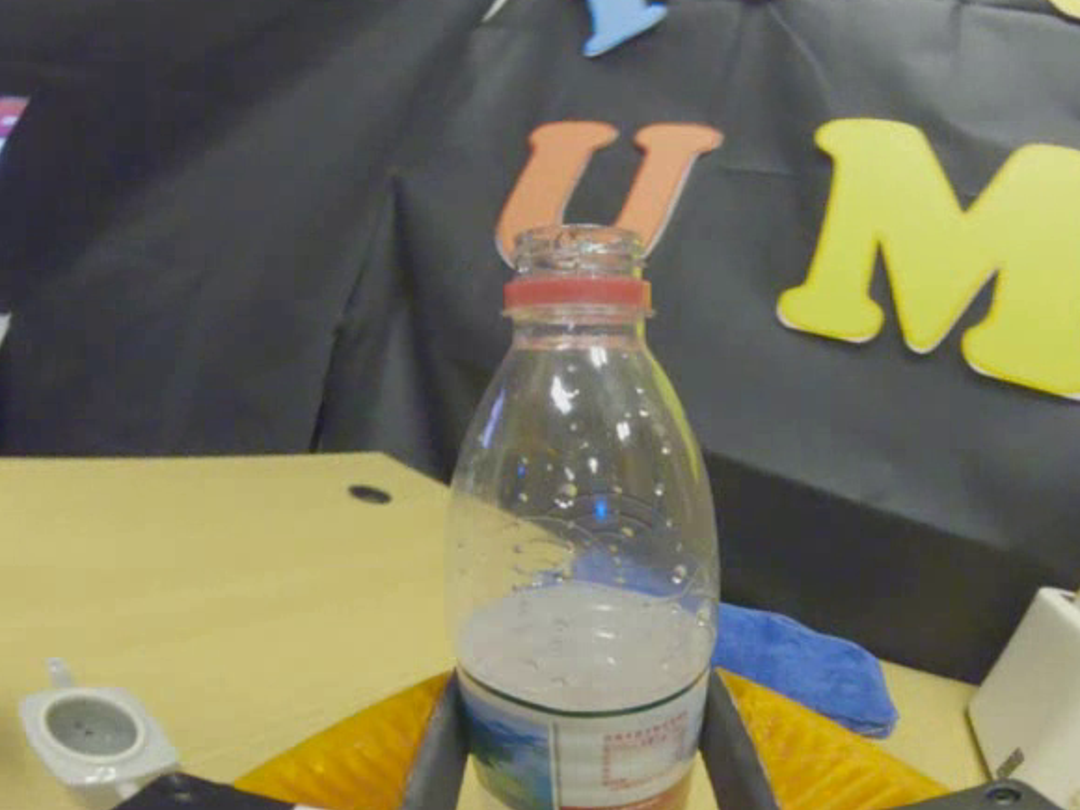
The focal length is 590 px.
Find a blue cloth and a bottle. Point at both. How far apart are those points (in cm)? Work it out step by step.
Blue cloth: at (779, 652), depth ≈ 48.9 cm
Bottle: at (580, 574), depth ≈ 10.1 cm
Offset across the image ≈ 27.3 cm
Depth offset = 48.9 − 10.1 = 38.8 cm
Straight-line distance = √(offset across the image² + depth offset²) = √(27.3² + 38.8²) = 47.4 cm
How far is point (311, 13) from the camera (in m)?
0.747
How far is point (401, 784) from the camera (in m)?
0.082
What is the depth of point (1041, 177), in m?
0.450
